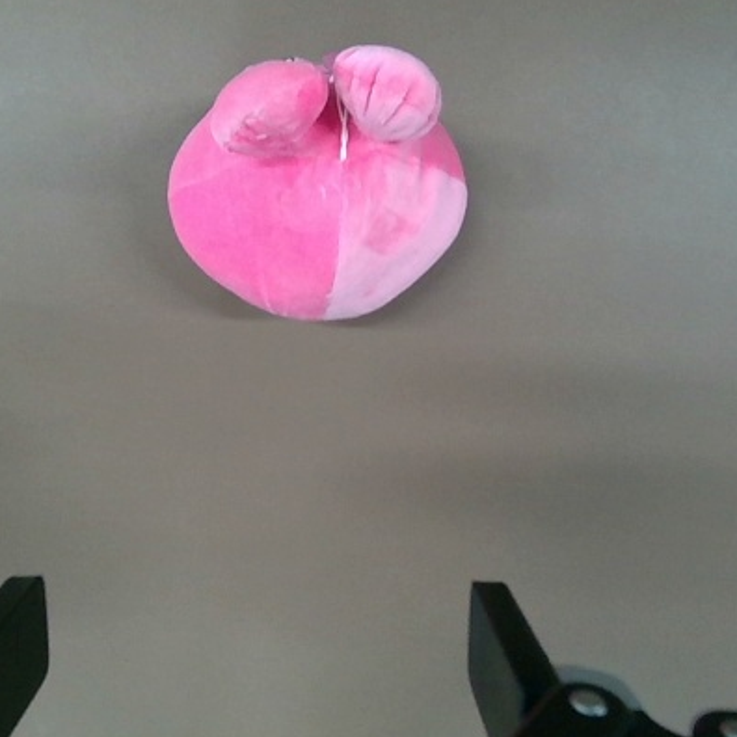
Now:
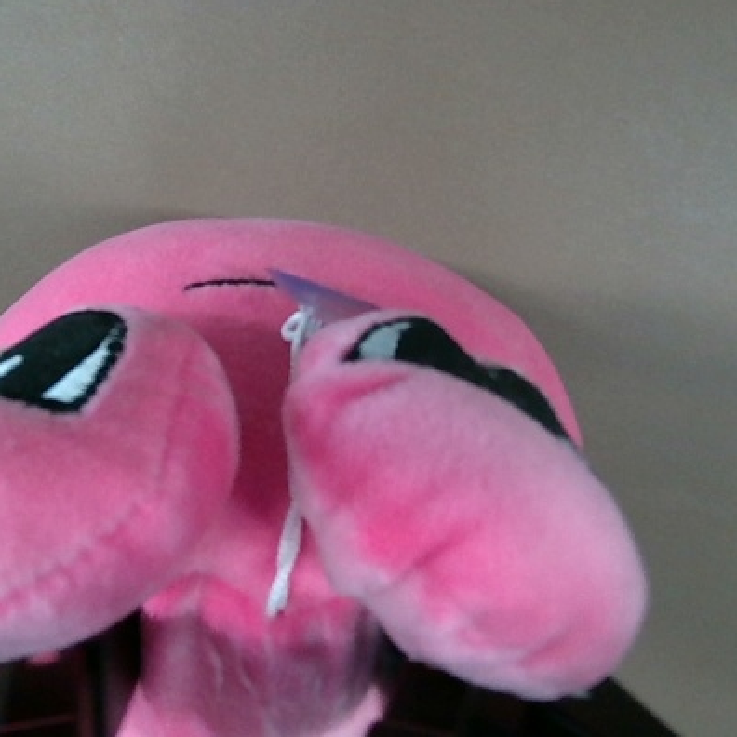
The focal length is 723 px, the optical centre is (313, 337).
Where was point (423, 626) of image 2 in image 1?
[379, 100]
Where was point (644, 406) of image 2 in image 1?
[502, 170]
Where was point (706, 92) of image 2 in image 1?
[505, 5]
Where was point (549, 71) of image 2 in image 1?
[428, 4]
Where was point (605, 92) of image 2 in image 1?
[456, 11]
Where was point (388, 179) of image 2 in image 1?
hidden
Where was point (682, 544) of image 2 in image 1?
[534, 244]
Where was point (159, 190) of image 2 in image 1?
hidden
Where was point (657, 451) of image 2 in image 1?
[512, 193]
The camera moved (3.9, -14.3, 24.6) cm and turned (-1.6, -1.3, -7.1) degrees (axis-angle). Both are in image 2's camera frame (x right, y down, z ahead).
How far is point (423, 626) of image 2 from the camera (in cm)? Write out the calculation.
Same point in image 1: (379, 100)
Lens distortion: small
Without the rotation = (379, 100) rotated by (1.6, 1.3, 7.1) degrees = (427, 88)
Parallax in y = 88 - 626 = -538 px
Pixels from centre = 88 - 337 = -249 px
Depth = (focal length * move down - pixels from centre * move ahead) / parallax = (723 * (-14.3) - (-249) * 24.6) / (-538) = (-10338.9 - (-6125.4)) / (-538) = -4213.5 / (-538) = 7.8 cm
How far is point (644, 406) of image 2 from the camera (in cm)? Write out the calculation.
Same point in image 1: (502, 170)
Lens distortion: small
Without the rotation = (502, 170) rotated by (1.6, 1.3, 7.1) degrees = (542, 174)
Parallax in y = 174 - 406 = -232 px
Pixels from centre = 174 - 337 = -163 px
Depth = (focal length * move down - pixels from centre * move ahead) / parallax = (723 * (-14.3) - (-163) * 24.6) / (-232) = (-10338.9 - (-4009.8)) / (-232) = -6329.1 / (-232) = 27.3 cm
